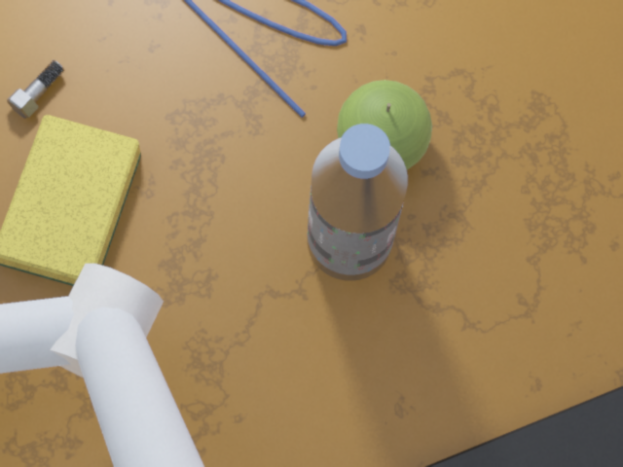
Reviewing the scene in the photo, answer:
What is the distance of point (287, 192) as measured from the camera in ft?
3.439

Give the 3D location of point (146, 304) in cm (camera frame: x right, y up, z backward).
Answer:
(-10.1, -4.3, -90.2)

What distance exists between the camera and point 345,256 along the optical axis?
0.976 meters

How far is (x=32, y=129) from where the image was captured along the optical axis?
41.65 inches

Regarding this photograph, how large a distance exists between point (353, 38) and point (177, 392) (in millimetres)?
295

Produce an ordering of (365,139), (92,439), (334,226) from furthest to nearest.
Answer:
(92,439) → (334,226) → (365,139)

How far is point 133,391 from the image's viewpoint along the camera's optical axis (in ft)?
2.582

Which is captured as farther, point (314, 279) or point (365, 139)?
point (314, 279)

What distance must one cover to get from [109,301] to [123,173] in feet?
0.513

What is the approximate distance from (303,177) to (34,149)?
190 mm

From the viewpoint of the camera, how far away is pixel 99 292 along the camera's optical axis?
892mm

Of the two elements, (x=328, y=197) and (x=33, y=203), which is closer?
(x=328, y=197)

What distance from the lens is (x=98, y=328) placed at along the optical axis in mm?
865

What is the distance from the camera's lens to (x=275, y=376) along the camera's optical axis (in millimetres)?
1006

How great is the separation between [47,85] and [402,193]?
296mm

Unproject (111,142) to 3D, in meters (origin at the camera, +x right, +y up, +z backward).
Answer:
(-0.140, 0.064, -1.030)

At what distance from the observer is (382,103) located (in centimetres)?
100.5
